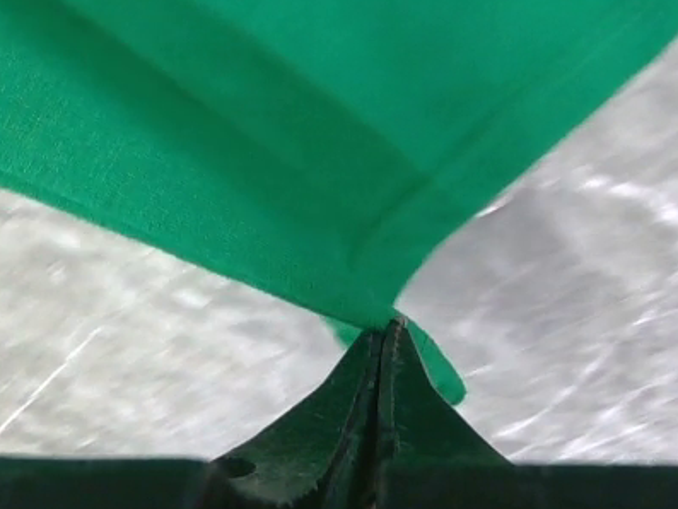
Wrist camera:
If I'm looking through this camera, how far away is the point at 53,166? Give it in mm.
about 174 mm
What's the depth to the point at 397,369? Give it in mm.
about 113 mm
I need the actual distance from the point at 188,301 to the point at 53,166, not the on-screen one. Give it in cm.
about 5.5 cm
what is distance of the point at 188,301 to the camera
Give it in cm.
about 20.7 cm
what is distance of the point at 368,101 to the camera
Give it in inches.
about 7.0 in
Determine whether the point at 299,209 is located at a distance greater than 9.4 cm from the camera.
yes
